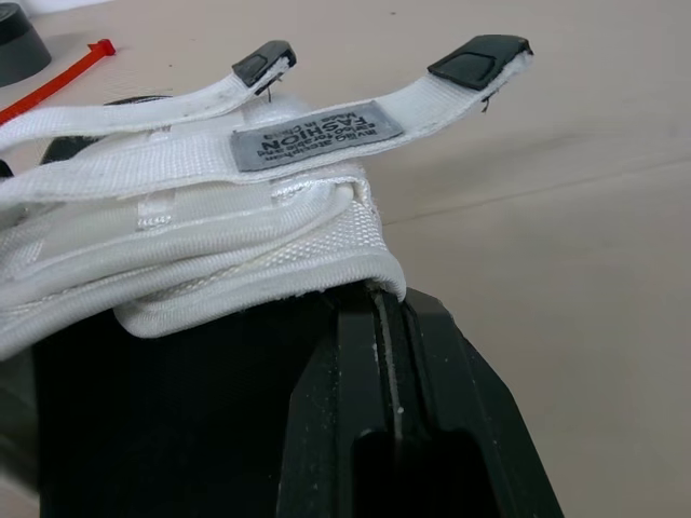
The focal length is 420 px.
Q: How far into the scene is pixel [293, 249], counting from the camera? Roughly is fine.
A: 9cm
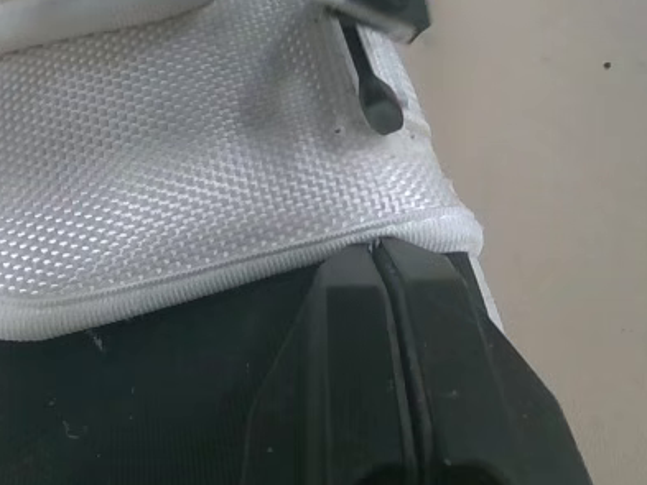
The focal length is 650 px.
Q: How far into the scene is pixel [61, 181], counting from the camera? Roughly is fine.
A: 10cm
